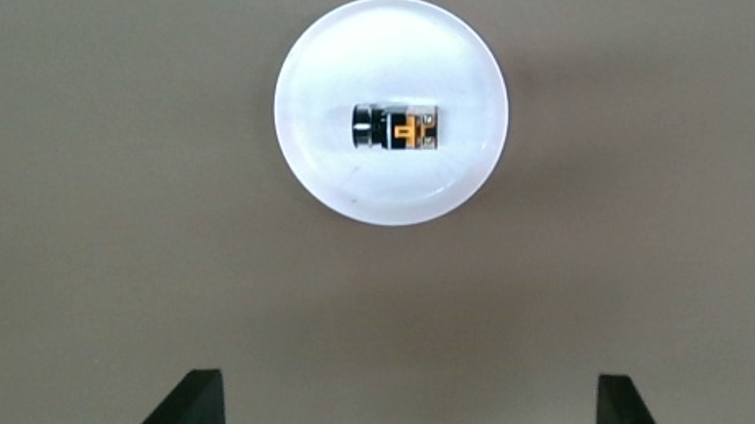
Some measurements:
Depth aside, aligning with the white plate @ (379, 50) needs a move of 1.9 inches to the left and 4.2 inches up.
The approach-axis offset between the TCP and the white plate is 14.0 inches.
